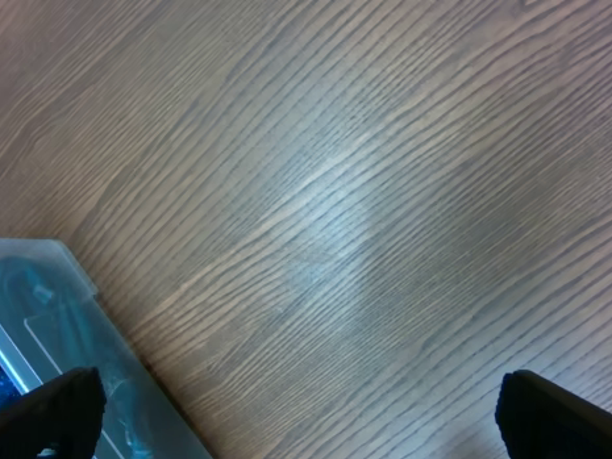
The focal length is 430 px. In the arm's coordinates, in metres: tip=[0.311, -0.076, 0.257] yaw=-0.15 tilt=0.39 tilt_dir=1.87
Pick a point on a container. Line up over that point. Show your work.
Container: pixel (16, 282)
Spot straight below the gripper: (358, 251)
Error right in the image ≈ -0.263 m
Error up in the image ≈ -0.022 m
Image right, in the arm's axes = (cos(yaw), sin(yaw)) = (cos(-0.15), sin(-0.15)) = (0.989, -0.149)
Image up, in the arm's axes = (-sin(yaw), cos(yaw)) = (0.149, 0.989)
Move = error right × image right + error up × image up = -0.263 × (0.989, -0.149) + (-0.022) × (0.149, 0.989) = (-0.263, 0.017) m
Goal = tip + move = (0.311, -0.076) + (-0.263, 0.017) = (0.048, -0.059) m
Length of the move = √((-0.263)² + 0.017²) = 0.264 m
Lined up before moving (within 0.02 m)? 0.264 ≥ 0.02, so no
